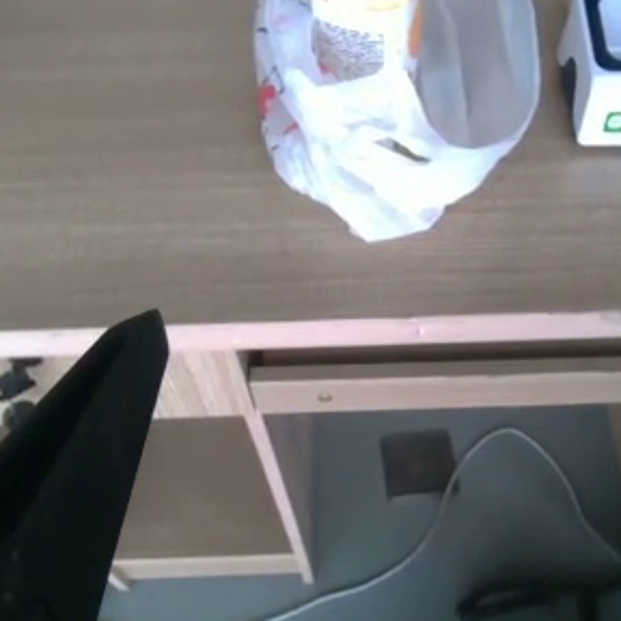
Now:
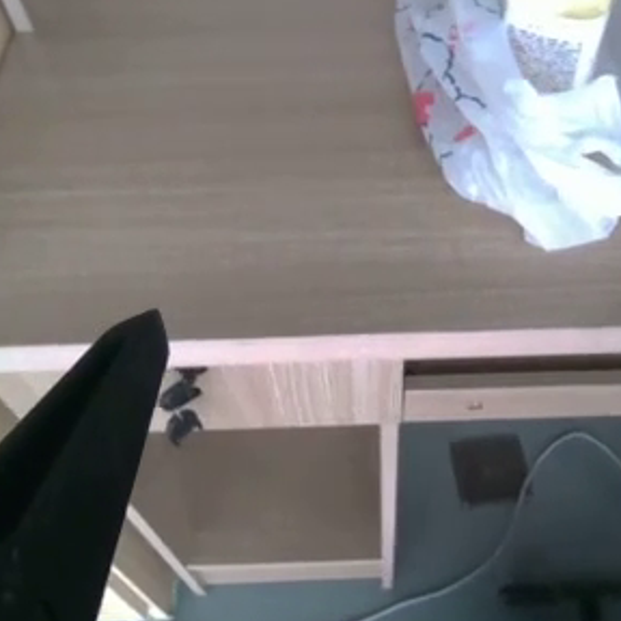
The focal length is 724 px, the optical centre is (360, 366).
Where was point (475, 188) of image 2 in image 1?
[299, 180]
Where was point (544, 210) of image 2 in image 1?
[361, 201]
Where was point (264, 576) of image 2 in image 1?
[186, 571]
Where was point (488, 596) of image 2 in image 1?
[410, 590]
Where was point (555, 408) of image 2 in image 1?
[409, 399]
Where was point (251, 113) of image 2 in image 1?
[104, 108]
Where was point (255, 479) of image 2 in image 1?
[177, 475]
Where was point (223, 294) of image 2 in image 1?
[46, 286]
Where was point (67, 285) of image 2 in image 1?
out of view
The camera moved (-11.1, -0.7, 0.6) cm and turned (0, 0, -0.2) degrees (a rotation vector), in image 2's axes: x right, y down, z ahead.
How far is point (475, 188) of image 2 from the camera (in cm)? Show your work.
Same point in image 1: (299, 180)
Lens distortion: small
Corrected for the turn = (299, 180) rotated by (0, 0, 0.2) degrees = (300, 180)
Parallax in x = 300 - 475 = -175 px
Pixels from centre = 300 - 360 = -60 px
Depth = (focal length * move right - pixels from centre * move ahead) / parallax = (724 * (-11.1) - (-60) * 0.6) / (-175) = (-8036.4 - (-36)) / (-175) = -8000.4 / (-175) = 45.7 cm
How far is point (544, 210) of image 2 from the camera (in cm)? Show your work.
Same point in image 1: (361, 201)
Lens distortion: small
Corrected for the turn = (361, 201) rotated by (0, 0, 0.2) degrees = (362, 201)
Parallax in x = 362 - 544 = -182 px
Pixels from centre = 362 - 360 = 2 px
Depth = (focal length * move right - pixels from centre * move ahead) / parallax = (724 * (-11.1) - 2 * 0.6) / (-182) = (-8036.4 - 1.2) / (-182) = -8037.6 / (-182) = 44.2 cm
